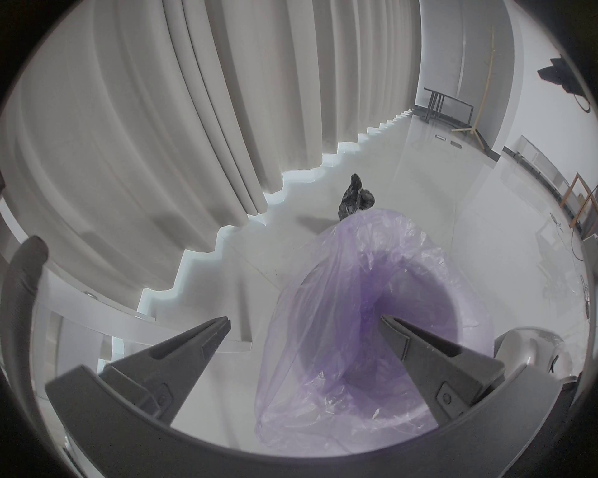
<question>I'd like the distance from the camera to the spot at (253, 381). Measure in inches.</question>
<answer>The camera is 11.8 in from the spot at (253, 381).</answer>
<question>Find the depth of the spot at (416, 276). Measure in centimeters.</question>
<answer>Approximately 19.1 cm.</answer>
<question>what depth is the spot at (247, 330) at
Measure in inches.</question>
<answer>14.9 in, roughly.</answer>
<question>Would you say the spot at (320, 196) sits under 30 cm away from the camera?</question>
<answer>No.</answer>
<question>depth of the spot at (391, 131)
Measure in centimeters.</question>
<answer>Looks like 111.9 cm.</answer>
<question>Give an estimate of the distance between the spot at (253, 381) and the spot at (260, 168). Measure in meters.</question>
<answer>Best guess: 0.655 m.</answer>
